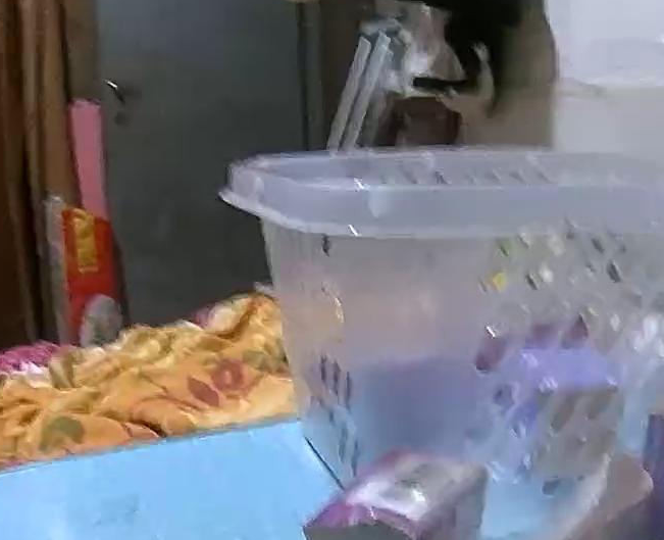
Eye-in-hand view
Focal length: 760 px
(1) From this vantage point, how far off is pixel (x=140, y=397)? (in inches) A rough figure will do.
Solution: Roughly 40 inches.
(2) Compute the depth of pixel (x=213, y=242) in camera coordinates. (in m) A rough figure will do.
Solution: Roughly 2.78 metres.
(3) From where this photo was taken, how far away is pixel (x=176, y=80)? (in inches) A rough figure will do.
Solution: Roughly 105 inches.
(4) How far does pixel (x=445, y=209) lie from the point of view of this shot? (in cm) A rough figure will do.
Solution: Roughly 21 centimetres.
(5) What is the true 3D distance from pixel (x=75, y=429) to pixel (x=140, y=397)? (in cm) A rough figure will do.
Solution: Roughly 10 centimetres.
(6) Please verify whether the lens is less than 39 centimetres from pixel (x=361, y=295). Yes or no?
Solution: Yes.
